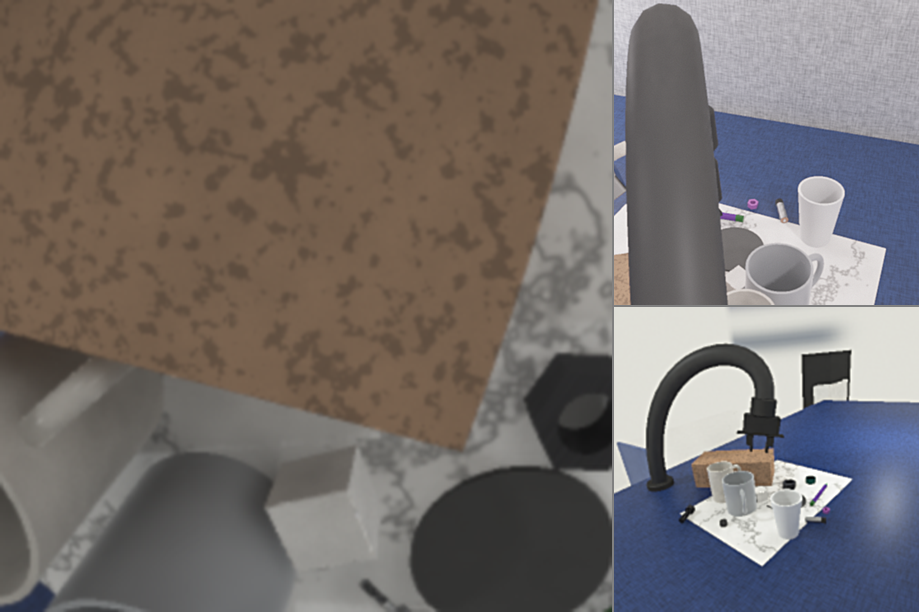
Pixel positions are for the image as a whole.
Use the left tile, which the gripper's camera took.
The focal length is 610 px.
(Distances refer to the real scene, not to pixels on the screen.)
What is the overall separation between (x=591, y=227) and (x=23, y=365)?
19.7 centimetres

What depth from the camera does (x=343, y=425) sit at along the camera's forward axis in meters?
0.24

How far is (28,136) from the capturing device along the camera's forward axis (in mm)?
133

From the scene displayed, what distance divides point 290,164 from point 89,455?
0.12 m

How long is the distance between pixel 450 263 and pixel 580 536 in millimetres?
170

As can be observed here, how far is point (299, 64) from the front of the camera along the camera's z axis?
0.391 feet

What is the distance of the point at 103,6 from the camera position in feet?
0.40

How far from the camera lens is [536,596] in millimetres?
240

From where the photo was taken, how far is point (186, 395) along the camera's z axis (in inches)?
9.66

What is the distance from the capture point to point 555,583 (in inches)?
9.31

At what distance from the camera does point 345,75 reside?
11.8cm

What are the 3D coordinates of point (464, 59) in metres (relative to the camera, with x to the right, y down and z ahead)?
(0.031, -0.050, 0.113)

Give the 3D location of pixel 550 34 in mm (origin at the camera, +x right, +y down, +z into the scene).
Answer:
(48, -56, 108)
